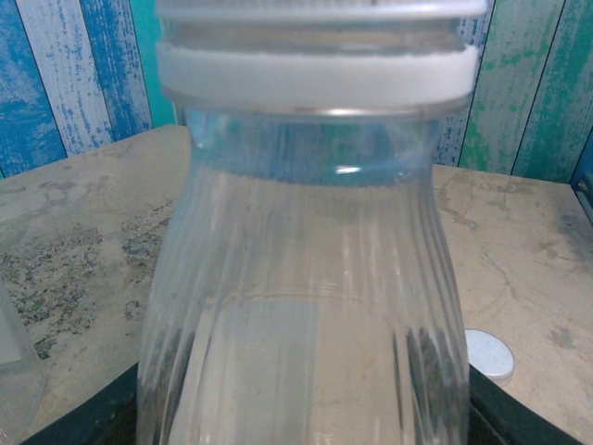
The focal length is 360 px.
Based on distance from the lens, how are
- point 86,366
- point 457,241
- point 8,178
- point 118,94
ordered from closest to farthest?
point 86,366 < point 457,241 < point 8,178 < point 118,94

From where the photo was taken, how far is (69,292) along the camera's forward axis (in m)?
0.286

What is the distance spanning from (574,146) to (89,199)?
0.669 meters

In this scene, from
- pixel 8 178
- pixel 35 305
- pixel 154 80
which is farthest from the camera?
pixel 154 80

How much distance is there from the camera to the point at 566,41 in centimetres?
47.5

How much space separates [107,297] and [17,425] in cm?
10.3

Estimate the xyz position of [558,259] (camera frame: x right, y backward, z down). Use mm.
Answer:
(245, -337, 34)

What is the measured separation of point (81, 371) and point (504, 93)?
23.95 inches

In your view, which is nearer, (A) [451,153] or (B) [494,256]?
(B) [494,256]

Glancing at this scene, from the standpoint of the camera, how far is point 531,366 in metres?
0.230

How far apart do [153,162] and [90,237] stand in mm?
217

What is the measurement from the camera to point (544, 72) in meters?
0.499

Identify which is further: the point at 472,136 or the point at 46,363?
the point at 472,136

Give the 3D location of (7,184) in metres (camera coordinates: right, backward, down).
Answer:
(-0.378, -0.465, -0.049)

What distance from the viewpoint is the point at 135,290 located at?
0.289 meters

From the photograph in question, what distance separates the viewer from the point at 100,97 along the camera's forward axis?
61.0cm

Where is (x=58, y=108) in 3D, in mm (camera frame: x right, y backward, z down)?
(-369, -552, -176)

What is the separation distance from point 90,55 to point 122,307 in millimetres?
498

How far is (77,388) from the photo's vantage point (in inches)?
8.35

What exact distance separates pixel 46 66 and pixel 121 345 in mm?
490

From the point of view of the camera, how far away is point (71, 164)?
53.3 cm

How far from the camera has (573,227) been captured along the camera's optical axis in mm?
389

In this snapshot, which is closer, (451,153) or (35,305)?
(35,305)
